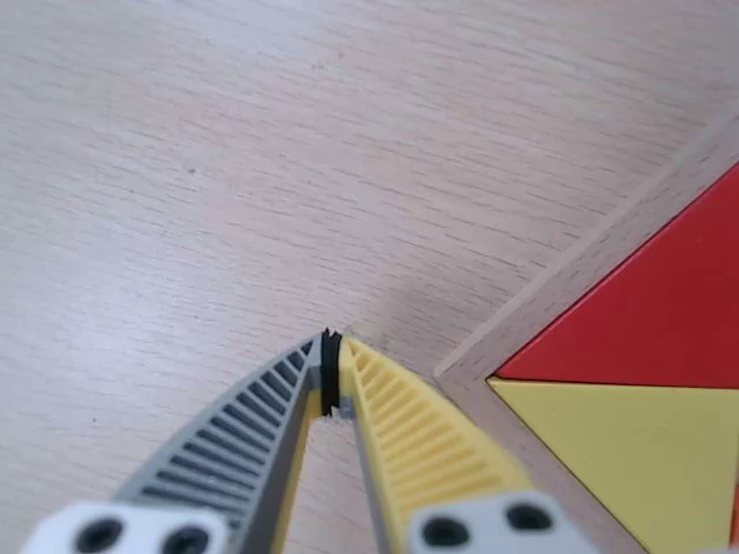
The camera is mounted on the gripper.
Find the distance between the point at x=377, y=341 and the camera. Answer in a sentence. The camera is separated from the point at x=377, y=341 by 15.0cm.
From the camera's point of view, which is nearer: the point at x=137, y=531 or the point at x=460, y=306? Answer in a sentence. Of the point at x=137, y=531 and the point at x=460, y=306, the camera is closer to the point at x=137, y=531.
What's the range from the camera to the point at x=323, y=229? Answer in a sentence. The scene depth at the point at x=323, y=229 is 14.7cm.
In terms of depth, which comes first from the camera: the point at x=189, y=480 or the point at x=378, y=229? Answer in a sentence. Between the point at x=189, y=480 and the point at x=378, y=229, the one closer to the camera is the point at x=189, y=480.
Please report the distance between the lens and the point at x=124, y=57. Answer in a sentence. The point at x=124, y=57 lies at roughly 14.5cm from the camera.
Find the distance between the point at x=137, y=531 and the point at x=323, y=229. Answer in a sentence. The point at x=323, y=229 lies at a distance from the point at x=137, y=531 of about 9.2cm.
